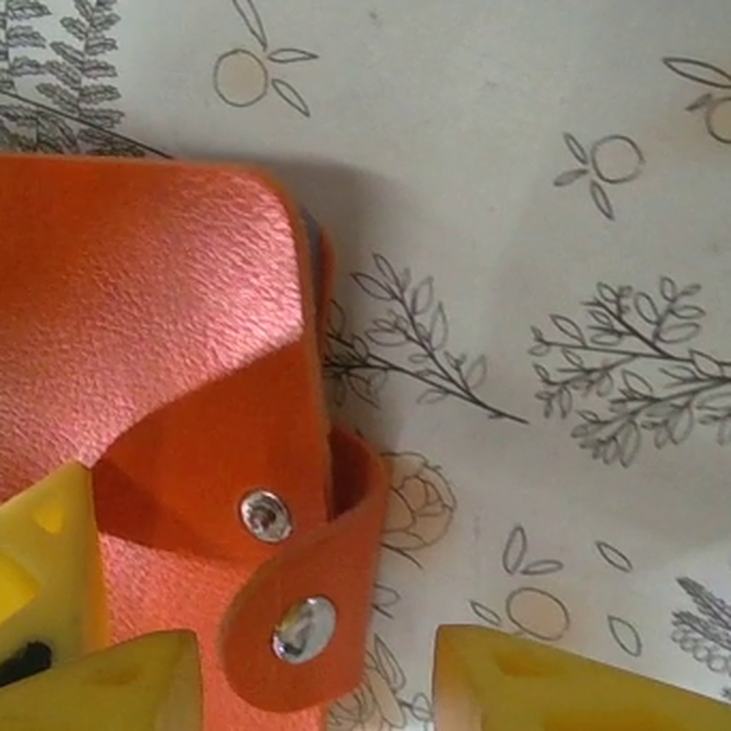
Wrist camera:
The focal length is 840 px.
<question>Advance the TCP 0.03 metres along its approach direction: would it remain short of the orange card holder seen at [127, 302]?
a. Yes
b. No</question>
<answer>a</answer>
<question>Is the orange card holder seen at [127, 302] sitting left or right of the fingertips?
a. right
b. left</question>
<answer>b</answer>
